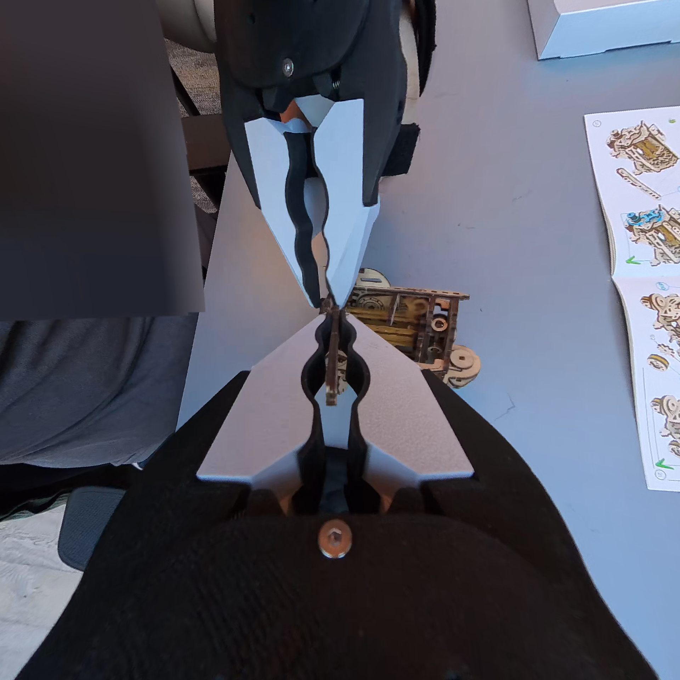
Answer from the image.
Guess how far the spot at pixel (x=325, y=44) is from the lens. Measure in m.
Somewhere near 0.112 m.
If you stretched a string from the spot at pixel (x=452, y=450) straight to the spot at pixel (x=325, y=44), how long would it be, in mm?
Roughly 153 mm in a straight line.
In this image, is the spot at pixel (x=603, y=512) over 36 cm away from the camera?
No.
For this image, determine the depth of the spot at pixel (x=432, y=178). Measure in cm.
It's 26.1 cm away.
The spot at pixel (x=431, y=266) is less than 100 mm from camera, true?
No.
